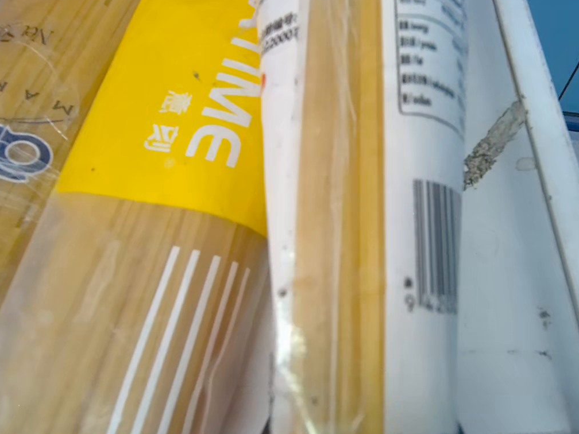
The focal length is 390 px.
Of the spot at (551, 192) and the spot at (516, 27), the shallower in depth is the spot at (551, 192).
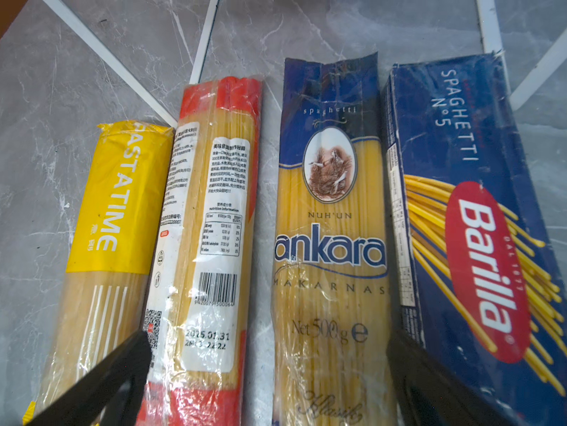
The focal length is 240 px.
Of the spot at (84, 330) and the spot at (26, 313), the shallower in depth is the spot at (84, 330).
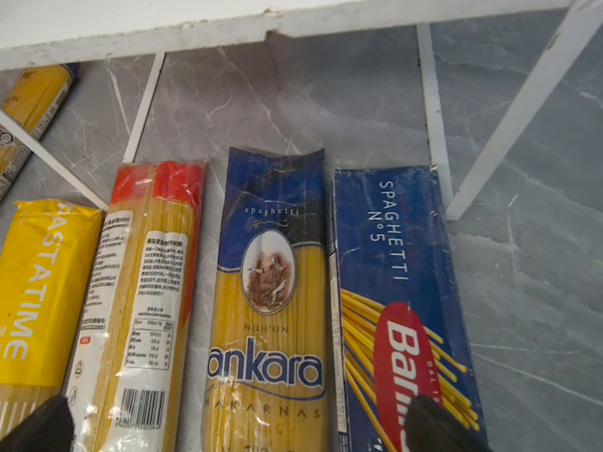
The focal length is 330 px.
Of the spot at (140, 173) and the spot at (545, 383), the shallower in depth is the spot at (545, 383).
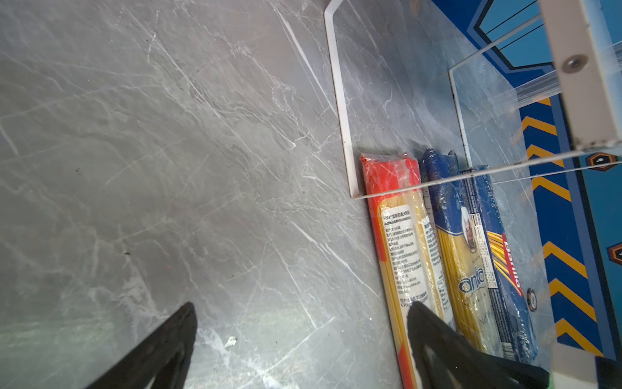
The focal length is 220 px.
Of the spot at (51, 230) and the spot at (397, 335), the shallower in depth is the spot at (51, 230).
